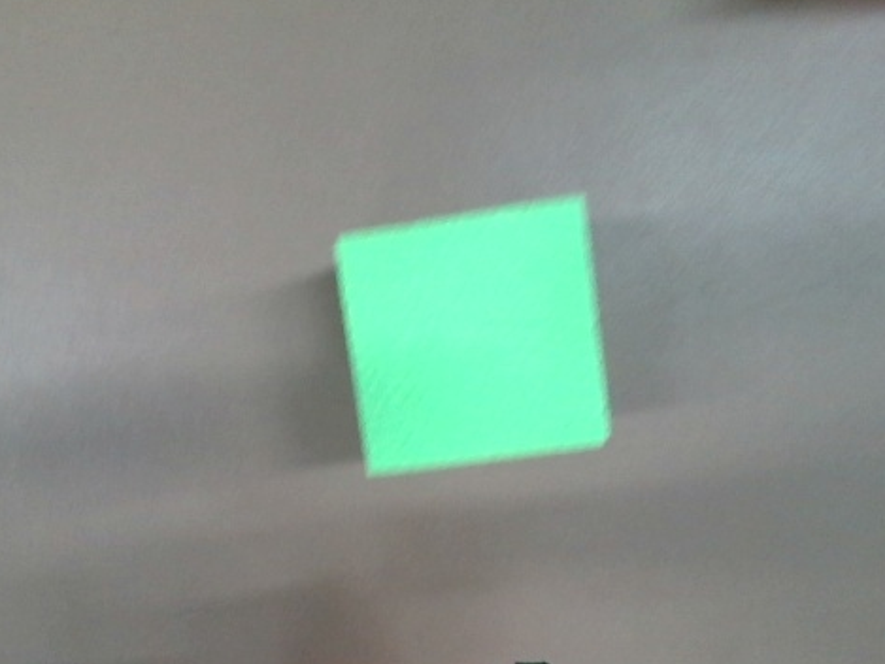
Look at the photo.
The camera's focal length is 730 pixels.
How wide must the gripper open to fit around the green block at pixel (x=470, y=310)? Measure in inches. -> ~2.4 in
